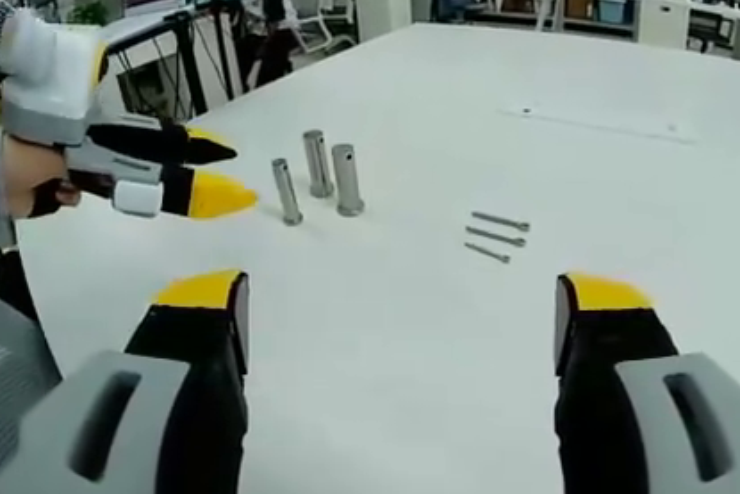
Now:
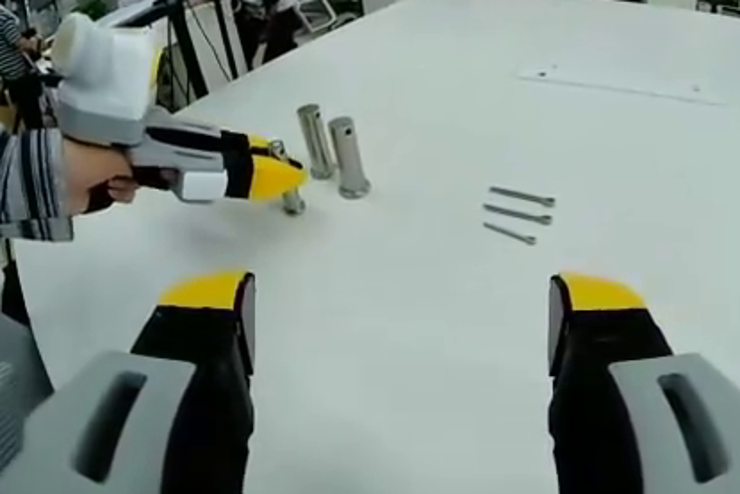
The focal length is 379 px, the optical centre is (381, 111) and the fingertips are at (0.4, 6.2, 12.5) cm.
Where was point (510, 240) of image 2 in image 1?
[487, 258]
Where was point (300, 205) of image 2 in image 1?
[298, 218]
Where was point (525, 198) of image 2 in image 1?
[503, 223]
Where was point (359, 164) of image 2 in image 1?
[355, 186]
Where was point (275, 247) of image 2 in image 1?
[273, 255]
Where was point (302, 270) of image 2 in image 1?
[298, 280]
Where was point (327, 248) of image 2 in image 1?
[323, 261]
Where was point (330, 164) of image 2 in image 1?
[329, 185]
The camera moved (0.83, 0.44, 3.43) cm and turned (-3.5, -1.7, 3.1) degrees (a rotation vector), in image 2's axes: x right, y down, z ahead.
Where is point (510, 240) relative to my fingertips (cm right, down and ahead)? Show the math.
Match in image 1: (487, 258)
Lens distortion: too large to triangulate
Estimated depth ≈ 23.5 cm
Right of the camera ≈ 8.7 cm
Down from the camera ≈ 8.7 cm
From the fingertips = (right, down, depth) - fingertips = (8.7, 8.7, 23.5) - (0.4, 6.2, 12.5) = (8.3, 2.5, 11.0) cm
Between the fingers? no
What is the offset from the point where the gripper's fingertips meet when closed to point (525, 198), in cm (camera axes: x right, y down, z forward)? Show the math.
Match in image 1: (503, 223)
Lens distortion: small
With the camera's turn undone = (503, 223) rotated by (3.5, 1.7, -3.1) degrees = (519, 192)
Disparity in x = 519 - 525 = -6 px, too small to triangulate
Estimated depth ≈ 26.8 cm
Right of the camera ≈ 10.9 cm
Down from the camera ≈ 6.6 cm
From the fingertips = (right, down, depth) - fingertips = (10.9, 6.6, 26.8) - (0.4, 6.2, 12.5) = (10.5, 0.4, 14.3) cm
Between the fingers? no
